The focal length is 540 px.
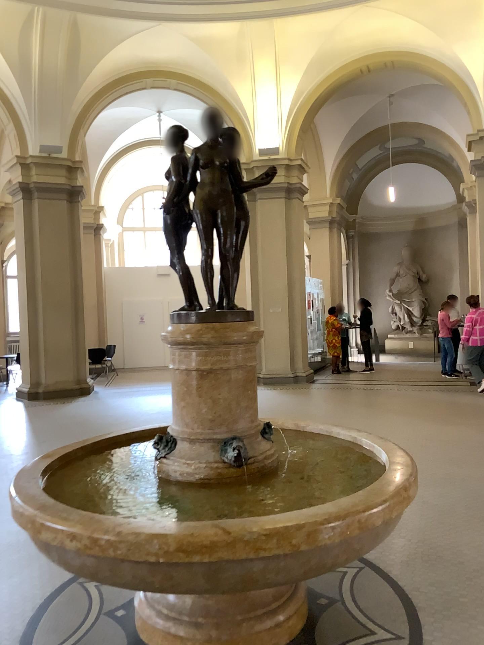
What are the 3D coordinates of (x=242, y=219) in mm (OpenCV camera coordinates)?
(-5, -525, 2779)

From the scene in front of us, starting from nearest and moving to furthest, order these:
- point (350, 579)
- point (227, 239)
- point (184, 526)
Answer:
point (184, 526), point (227, 239), point (350, 579)

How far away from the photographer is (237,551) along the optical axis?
6.03ft

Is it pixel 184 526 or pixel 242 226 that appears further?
pixel 242 226

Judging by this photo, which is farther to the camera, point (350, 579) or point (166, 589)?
point (350, 579)

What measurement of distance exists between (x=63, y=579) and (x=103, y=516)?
5.00 feet

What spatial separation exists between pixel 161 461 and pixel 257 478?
0.47 metres

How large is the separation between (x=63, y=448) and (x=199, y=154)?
1768 mm

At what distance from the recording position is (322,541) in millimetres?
1931

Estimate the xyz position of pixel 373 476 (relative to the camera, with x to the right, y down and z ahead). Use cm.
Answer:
(56, 67, 232)

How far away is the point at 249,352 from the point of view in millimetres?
2656

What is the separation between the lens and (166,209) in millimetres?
2680

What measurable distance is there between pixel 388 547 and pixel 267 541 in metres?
1.85

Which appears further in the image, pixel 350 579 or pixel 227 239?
pixel 350 579

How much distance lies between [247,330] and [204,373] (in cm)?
30

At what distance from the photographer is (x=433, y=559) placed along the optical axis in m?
3.23

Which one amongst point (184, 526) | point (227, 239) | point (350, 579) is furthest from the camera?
point (350, 579)

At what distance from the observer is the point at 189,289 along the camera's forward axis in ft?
8.77

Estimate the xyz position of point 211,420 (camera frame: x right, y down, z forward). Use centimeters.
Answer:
(-15, 48, 258)

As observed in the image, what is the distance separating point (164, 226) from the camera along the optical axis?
2664mm

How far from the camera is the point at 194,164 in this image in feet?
8.63

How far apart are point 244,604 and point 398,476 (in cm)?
93

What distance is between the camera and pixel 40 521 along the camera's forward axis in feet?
6.76
